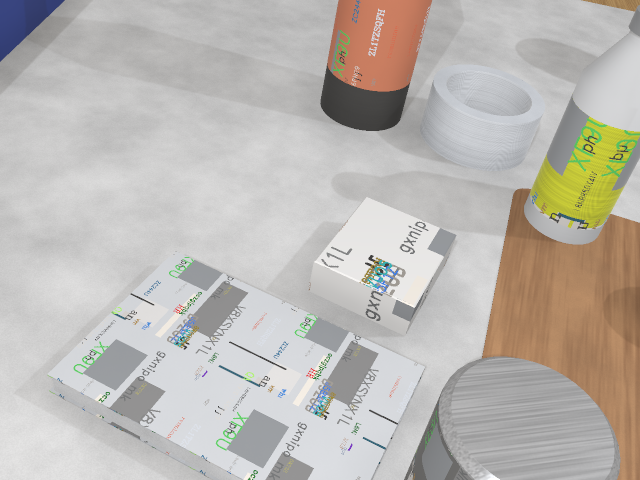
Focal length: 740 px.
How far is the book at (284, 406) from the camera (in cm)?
41.5
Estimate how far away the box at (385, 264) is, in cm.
49.1
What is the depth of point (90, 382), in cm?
38.9
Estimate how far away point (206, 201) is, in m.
0.54
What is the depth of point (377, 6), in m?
0.58
